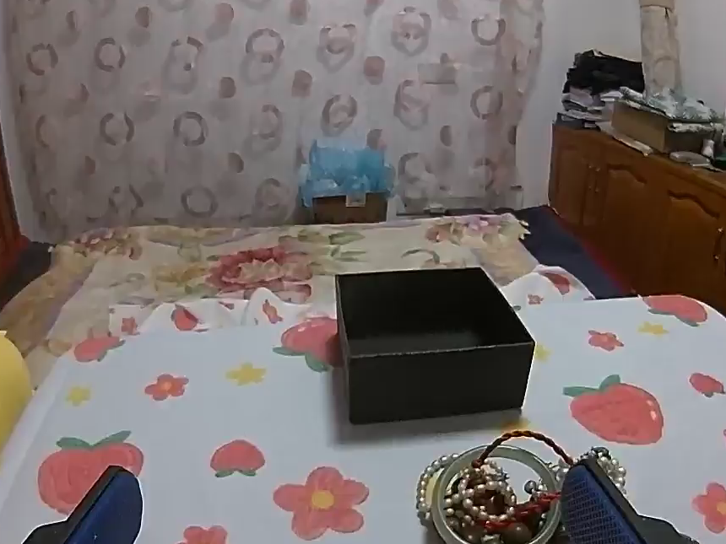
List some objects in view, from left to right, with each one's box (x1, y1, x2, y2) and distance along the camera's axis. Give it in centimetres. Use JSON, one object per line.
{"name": "blue plastic bag", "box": [300, 143, 393, 207], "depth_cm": 214.3}
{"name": "cardboard box", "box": [309, 193, 388, 224], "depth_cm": 205.4}
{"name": "black box", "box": [336, 268, 534, 424], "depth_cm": 44.6}
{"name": "wooden cabinet", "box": [595, 143, 667, 291], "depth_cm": 172.8}
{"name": "cardboard box", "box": [610, 101, 704, 154], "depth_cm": 156.2}

